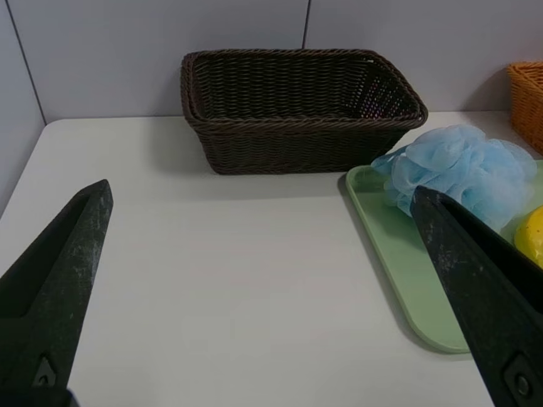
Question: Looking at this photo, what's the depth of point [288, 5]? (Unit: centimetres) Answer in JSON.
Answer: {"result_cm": 56.3}

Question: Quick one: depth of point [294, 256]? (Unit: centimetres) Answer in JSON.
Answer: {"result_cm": 44.5}

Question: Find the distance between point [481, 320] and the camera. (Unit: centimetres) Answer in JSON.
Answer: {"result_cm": 9.4}

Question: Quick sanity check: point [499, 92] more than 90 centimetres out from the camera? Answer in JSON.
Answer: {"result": false}

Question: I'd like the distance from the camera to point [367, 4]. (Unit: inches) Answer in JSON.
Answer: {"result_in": 22.8}

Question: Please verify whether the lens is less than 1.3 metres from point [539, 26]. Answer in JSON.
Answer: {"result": true}

